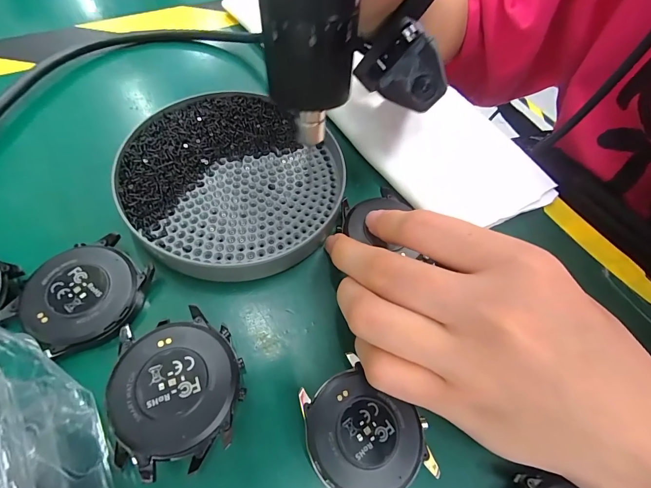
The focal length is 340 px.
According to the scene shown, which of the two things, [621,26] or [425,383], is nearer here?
[425,383]

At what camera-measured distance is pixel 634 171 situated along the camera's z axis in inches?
10.17

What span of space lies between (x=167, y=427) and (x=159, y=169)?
12.0cm

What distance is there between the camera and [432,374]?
11.7 cm

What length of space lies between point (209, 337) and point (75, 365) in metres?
0.058

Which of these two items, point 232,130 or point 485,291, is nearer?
point 485,291

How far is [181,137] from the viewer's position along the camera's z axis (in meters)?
0.182

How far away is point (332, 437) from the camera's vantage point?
0.126 m

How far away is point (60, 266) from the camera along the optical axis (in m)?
0.145

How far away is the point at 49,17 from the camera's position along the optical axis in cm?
65.1

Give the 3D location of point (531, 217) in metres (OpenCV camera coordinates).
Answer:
(0.127, -0.016, 0.207)

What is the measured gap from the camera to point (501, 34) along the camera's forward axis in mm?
249

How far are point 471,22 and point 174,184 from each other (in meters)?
0.246

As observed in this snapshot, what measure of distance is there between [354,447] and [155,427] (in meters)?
0.070

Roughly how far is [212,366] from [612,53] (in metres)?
0.305

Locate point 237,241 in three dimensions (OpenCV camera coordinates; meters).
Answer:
(-0.043, -0.001, 0.165)

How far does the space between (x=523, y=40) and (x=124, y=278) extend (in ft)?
0.963

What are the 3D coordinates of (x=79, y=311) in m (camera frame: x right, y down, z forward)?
(-0.100, 0.028, 0.137)

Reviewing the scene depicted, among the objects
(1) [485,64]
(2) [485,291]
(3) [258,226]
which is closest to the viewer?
(2) [485,291]

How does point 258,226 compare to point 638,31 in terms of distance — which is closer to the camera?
point 258,226

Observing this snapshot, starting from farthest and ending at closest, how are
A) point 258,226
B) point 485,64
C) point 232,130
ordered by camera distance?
point 485,64 > point 232,130 > point 258,226

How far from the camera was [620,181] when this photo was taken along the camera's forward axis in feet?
0.859

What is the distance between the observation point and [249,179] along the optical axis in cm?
18.4
